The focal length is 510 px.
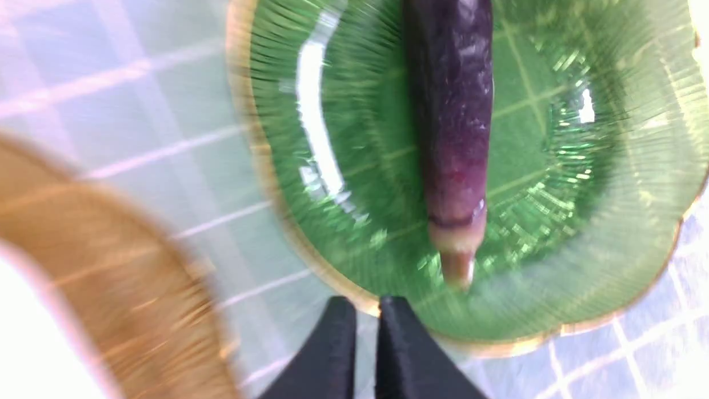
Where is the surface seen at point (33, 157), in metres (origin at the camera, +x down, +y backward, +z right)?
(-0.019, -0.237, -0.146)

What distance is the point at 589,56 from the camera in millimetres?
300

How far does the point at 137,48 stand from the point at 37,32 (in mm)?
42

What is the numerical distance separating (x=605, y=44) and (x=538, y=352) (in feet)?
0.593

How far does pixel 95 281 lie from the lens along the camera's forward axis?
242 millimetres

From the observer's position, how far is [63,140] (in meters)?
0.239

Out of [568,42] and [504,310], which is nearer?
[504,310]

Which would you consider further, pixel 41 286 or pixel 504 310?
pixel 504 310

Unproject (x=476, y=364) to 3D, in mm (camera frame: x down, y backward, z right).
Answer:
(91, -285, 68)

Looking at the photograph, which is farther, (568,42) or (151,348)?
(568,42)

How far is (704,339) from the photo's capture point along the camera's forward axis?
32.1cm

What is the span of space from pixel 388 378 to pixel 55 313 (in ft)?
0.669

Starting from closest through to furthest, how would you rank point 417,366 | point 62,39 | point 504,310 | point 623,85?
point 417,366 < point 62,39 < point 504,310 < point 623,85

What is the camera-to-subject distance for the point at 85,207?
228mm

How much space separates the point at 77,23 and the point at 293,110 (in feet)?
0.340

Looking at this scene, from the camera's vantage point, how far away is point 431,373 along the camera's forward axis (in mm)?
82

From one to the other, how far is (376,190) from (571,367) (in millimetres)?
157

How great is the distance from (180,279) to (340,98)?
11.9cm

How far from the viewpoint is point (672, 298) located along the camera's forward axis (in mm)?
316

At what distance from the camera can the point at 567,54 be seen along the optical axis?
299 mm

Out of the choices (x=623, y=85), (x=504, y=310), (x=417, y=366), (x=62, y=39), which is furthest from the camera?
(x=623, y=85)

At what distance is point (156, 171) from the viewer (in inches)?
9.78

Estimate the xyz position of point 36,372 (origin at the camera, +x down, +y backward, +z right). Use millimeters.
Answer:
(80, -239, -147)
